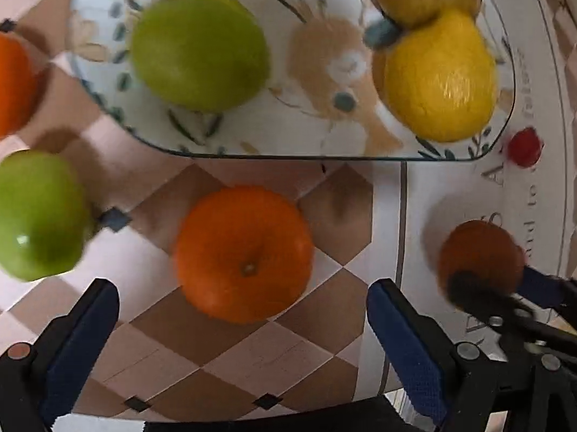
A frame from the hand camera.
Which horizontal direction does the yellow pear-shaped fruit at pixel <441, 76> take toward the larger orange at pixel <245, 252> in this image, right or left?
left
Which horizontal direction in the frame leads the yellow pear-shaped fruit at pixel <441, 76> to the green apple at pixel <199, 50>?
left
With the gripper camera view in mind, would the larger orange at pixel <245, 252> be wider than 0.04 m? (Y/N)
Y
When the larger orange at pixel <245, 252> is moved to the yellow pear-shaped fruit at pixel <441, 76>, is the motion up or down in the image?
up
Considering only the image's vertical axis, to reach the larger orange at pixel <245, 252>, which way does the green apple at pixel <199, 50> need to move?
down
